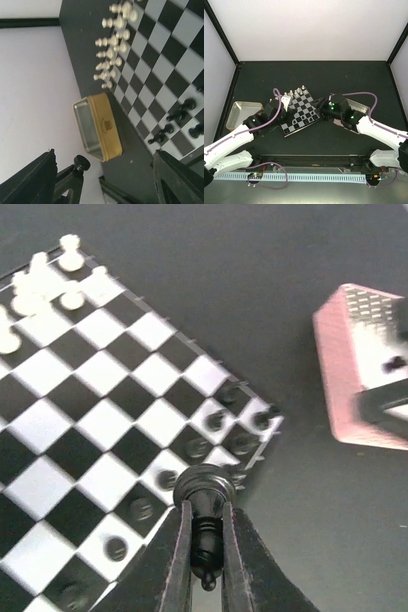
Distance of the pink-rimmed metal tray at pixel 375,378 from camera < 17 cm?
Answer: no
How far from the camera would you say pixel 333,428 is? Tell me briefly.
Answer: Roughly 34.1 cm.
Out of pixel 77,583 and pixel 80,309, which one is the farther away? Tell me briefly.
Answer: Looks like pixel 80,309.
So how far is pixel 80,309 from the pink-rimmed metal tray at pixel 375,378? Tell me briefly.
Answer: I get 33.0 cm.
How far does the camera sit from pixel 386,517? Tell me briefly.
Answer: Roughly 31.8 cm.
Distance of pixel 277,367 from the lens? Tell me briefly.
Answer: The camera is 35.3 cm from pixel 277,367.
